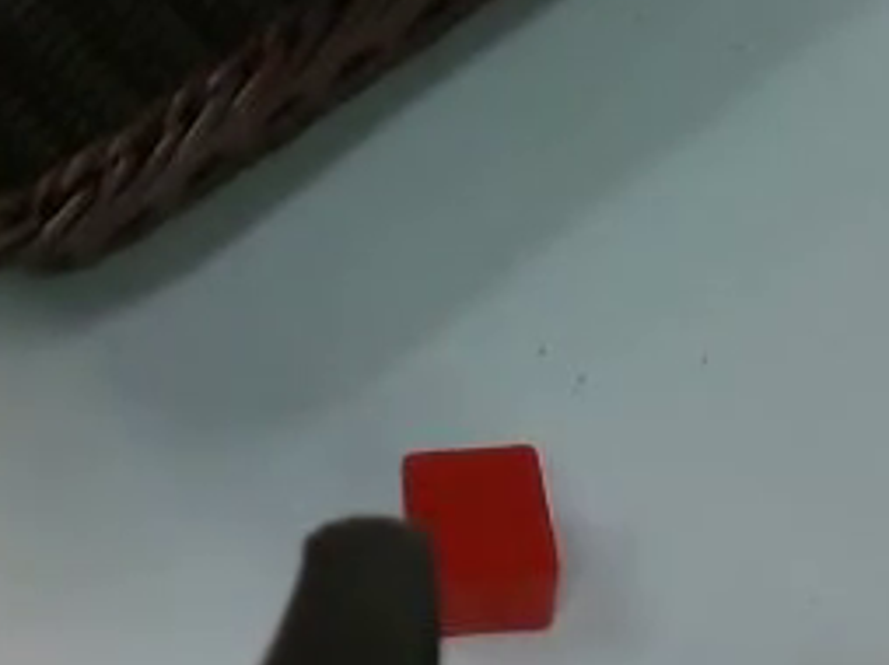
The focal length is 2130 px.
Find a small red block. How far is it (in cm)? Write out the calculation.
Location: (470, 498)
Edges: (465, 450), (502, 632)
Size in the image = sqrt((502 - 465)**2 + (632 - 450)**2) = 186 px
Actual size ~ 3.8 cm
Depth = focal length * actual size / size in the image = 2130 * 3.8 / 186 = 43.5 cm
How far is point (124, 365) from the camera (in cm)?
48.4
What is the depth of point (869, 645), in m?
0.44
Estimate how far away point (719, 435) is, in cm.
47.0
